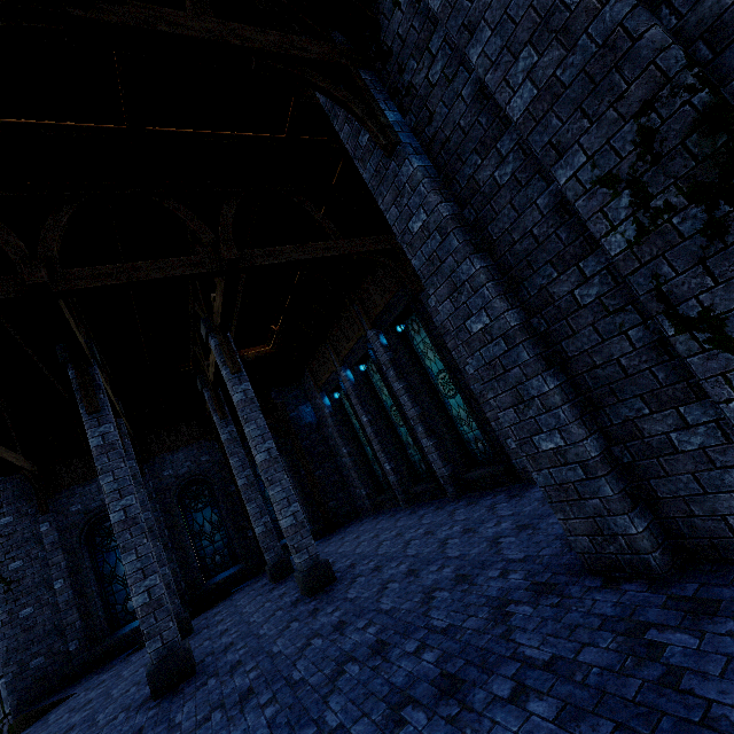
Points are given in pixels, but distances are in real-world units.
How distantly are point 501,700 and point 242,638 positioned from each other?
665cm

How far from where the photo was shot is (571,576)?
13.3 feet

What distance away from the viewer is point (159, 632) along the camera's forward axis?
689 cm

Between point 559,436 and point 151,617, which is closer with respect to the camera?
point 559,436

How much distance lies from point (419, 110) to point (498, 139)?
126 cm

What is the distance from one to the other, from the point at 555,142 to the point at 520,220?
816mm

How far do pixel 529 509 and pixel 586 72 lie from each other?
6444 mm

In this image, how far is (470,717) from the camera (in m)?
2.84

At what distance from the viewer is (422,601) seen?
521 cm

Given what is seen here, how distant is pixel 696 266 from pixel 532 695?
334 centimetres

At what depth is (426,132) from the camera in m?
4.45

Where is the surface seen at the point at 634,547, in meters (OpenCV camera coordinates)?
(2.51, 1.69, 3.44)

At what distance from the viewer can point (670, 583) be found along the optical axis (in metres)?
3.21

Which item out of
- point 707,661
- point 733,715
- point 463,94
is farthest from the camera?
point 463,94

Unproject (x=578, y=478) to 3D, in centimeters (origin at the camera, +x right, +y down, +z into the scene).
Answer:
(214, 113, 372)

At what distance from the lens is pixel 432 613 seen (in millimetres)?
4738

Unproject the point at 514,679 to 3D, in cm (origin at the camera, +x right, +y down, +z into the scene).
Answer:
(120, 255, 300)

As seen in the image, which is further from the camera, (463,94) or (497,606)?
(497,606)

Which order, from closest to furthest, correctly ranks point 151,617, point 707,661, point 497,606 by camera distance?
point 707,661
point 497,606
point 151,617

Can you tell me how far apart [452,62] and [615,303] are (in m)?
3.05

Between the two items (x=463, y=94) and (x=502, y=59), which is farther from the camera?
(x=463, y=94)

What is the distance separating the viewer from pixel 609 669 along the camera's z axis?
266 centimetres

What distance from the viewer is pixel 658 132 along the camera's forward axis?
2.51 meters
